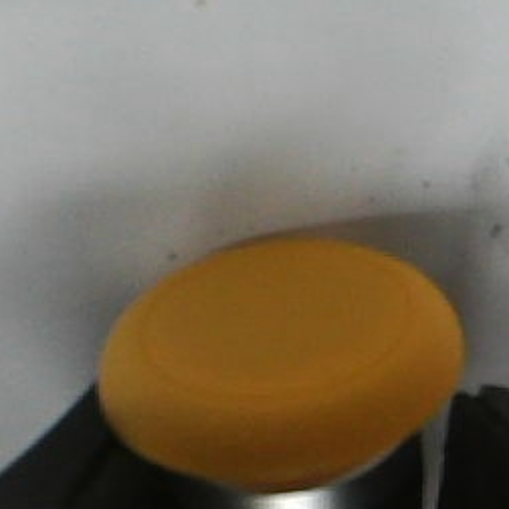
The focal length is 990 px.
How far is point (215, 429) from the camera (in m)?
0.097
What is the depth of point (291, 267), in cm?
11.4
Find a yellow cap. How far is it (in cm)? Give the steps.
Pixel: (285, 360)
Opposite edges: (126, 440), (435, 286)
Size in the image = sqrt((435 - 126)^2 + (440 - 286)^2) = 345 px
Actual size ≈ 3.7 cm
Distance = focal length * actual size / size in the image = 990 * 3.7 / 345 = 10.6 cm
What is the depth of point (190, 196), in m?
0.116
